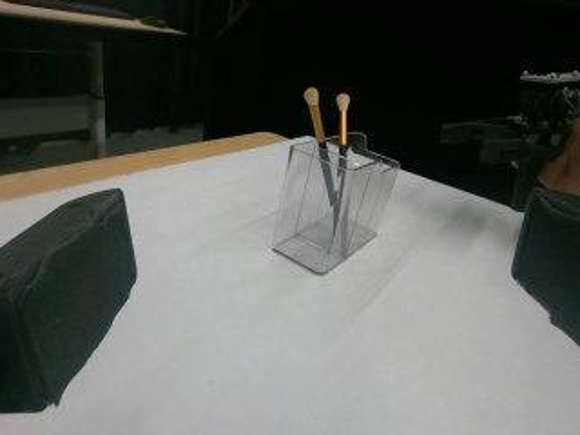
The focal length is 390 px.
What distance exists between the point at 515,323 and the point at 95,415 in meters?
0.33

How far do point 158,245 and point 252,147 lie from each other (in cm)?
38.8

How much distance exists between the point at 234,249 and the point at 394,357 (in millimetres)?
168

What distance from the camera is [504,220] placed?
0.57m

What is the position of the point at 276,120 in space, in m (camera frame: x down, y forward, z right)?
(-0.349, 1.418, -0.048)

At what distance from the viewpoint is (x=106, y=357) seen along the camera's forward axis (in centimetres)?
23.1

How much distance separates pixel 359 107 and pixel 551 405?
998 mm

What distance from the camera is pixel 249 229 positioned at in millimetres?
403

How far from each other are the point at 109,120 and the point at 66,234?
260.2 centimetres

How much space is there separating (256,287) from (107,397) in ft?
0.45

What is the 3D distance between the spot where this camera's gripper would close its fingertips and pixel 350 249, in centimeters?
27.5

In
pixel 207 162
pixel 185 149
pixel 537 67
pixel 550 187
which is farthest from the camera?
pixel 537 67

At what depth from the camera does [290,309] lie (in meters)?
0.30

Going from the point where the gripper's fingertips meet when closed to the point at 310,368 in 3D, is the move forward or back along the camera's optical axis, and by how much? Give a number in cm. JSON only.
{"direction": "forward", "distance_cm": 14.2}

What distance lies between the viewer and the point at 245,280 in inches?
12.85

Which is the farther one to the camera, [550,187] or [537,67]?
[537,67]

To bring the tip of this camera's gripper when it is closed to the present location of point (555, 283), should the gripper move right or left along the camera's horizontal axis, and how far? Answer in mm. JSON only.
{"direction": "right", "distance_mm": 40}

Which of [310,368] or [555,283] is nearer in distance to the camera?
[555,283]

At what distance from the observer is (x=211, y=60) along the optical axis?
5.007ft

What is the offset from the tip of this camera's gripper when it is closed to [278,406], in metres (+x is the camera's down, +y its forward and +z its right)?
(0.106, 0.112, -0.018)

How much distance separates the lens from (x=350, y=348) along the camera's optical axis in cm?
27.5

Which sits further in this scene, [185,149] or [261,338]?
[185,149]

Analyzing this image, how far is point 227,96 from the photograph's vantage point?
159.4cm

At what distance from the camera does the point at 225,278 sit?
1.061 ft

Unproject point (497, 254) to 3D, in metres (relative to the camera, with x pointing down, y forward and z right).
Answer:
(0.044, 0.459, 0.245)

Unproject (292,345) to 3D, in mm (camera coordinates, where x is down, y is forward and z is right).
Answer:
(87, 269, 2)

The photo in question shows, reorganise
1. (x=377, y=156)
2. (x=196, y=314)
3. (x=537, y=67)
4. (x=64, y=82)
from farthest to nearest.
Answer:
(x=64, y=82) → (x=537, y=67) → (x=377, y=156) → (x=196, y=314)
